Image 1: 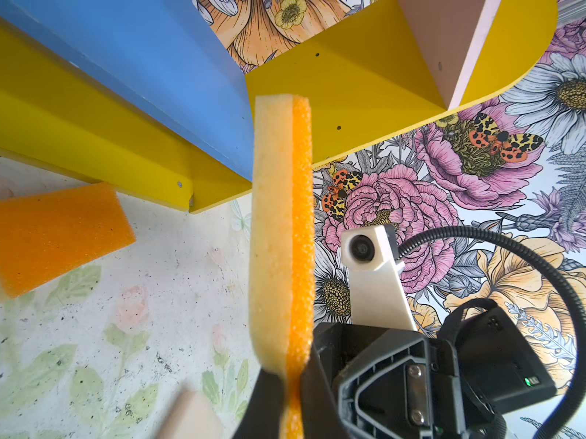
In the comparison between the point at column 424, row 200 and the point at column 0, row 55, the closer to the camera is the point at column 0, row 55.
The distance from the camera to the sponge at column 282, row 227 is 8.0 centimeters.
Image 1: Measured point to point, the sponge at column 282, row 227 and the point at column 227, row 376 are 40.9 centimeters apart.
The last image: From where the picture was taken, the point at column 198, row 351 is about 35.8 centimeters away.
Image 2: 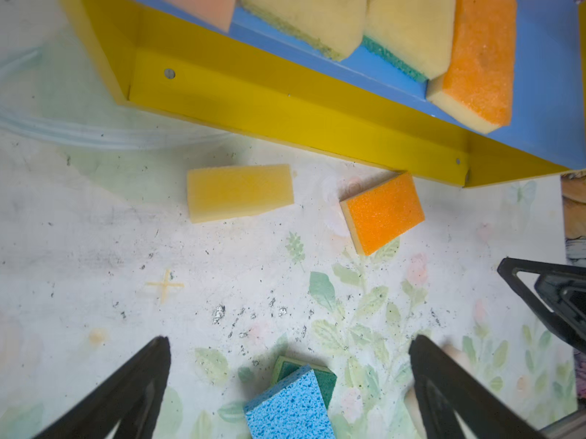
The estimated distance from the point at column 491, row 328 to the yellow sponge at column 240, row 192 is 50.1 centimeters.
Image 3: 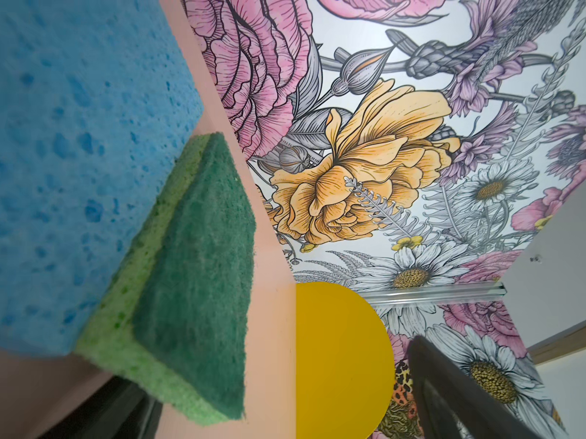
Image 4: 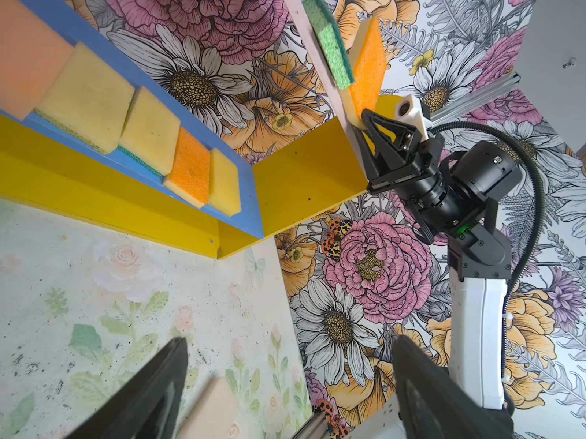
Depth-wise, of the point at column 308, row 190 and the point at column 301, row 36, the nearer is the point at column 301, row 36.
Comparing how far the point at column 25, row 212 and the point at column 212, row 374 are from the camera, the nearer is the point at column 25, row 212.
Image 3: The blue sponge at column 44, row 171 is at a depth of 5.6 centimeters.
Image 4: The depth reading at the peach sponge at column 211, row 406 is 43.5 centimeters.
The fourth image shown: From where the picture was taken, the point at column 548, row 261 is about 66.8 centimeters away.
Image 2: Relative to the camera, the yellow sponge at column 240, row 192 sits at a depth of 15.9 centimeters.
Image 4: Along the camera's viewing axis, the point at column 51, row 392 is 28.4 centimeters out.
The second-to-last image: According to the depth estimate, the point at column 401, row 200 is 47.3 centimeters from the camera.
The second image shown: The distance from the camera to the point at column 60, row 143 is 21.1 centimeters.
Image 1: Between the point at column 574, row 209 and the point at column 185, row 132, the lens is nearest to the point at column 185, row 132.
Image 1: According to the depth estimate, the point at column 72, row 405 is 21.5 centimeters from the camera.
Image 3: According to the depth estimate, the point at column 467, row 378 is 7.5 centimeters from the camera.
